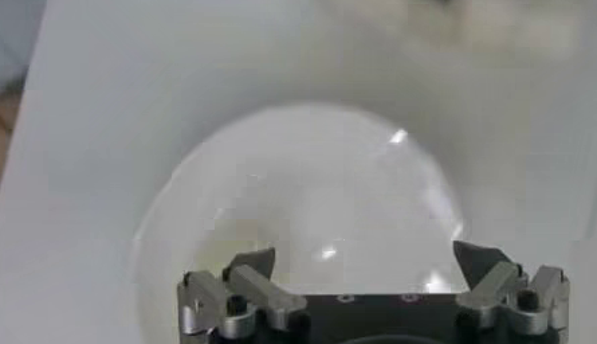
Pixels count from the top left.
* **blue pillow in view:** No.
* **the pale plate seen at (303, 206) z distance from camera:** 42.1 cm.
